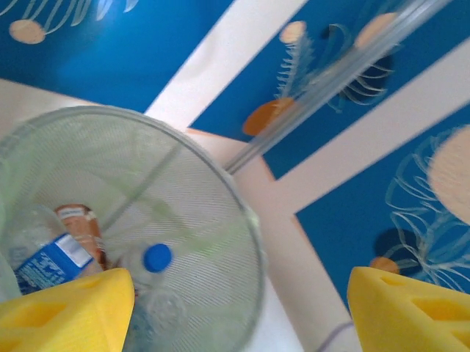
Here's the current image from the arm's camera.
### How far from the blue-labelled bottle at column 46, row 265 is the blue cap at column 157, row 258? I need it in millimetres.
104mm

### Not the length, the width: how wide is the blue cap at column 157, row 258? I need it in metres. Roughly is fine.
0.03m

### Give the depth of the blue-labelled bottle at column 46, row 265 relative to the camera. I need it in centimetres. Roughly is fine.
27cm

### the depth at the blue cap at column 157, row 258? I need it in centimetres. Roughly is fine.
32cm

